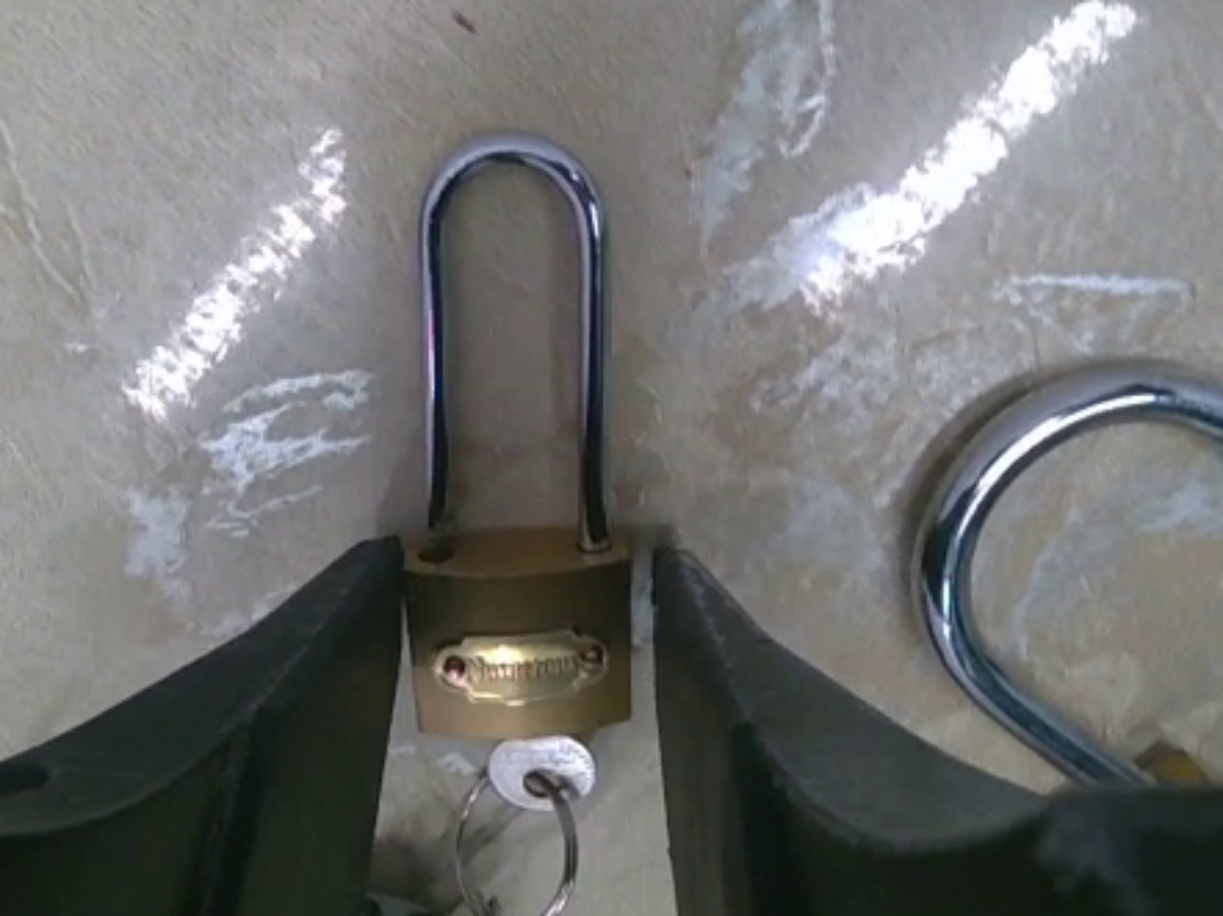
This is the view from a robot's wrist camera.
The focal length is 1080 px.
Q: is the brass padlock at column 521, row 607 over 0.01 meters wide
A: Yes
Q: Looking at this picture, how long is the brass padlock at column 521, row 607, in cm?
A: Approximately 7.9 centimeters
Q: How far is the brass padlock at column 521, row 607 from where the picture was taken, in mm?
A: Approximately 140 millimeters
